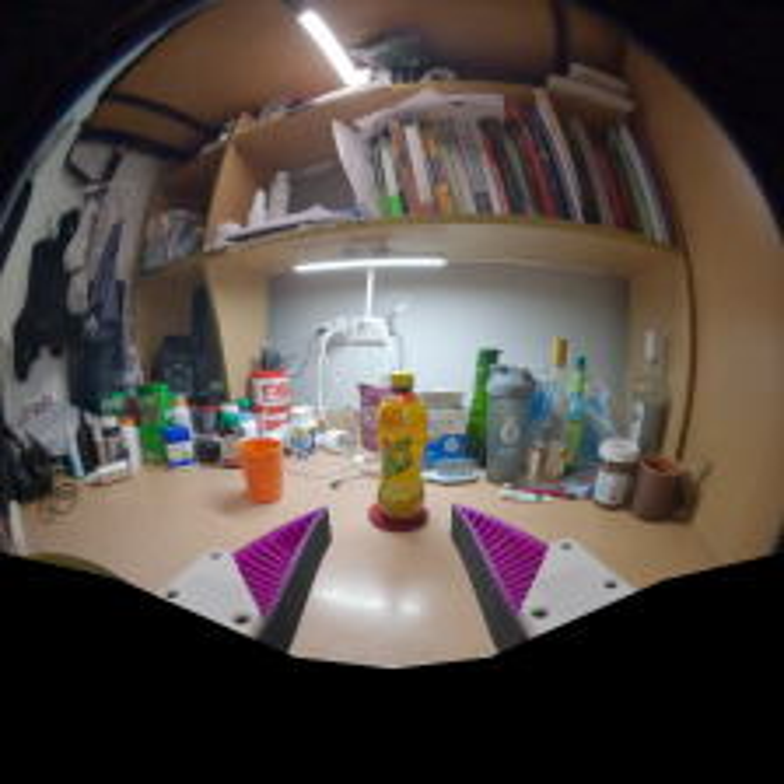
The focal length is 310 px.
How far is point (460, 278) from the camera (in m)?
0.783
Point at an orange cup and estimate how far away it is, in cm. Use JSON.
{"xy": [264, 460], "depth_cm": 43.2}
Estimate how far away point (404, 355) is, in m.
0.858
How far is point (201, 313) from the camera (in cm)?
96.2
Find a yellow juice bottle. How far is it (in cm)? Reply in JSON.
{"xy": [400, 414], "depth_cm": 37.8}
